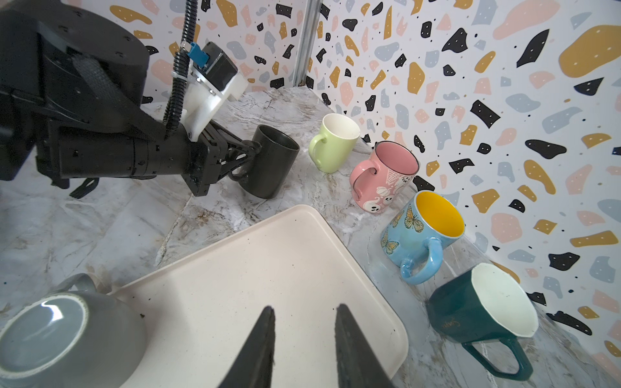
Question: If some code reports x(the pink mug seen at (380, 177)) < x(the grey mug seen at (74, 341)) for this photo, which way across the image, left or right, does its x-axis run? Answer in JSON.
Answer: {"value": "left"}

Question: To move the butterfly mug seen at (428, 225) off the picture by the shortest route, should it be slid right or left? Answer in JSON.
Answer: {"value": "right"}

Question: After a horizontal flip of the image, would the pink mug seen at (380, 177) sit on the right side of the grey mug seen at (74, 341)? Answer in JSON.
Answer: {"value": "no"}

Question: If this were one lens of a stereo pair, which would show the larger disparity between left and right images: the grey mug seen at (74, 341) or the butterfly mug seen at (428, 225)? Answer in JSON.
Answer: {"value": "the grey mug"}

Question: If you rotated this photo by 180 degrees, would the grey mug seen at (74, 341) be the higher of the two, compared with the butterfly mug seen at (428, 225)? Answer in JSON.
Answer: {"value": "yes"}

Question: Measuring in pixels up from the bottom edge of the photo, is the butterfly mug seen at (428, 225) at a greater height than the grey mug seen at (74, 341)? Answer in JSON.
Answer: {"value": "yes"}

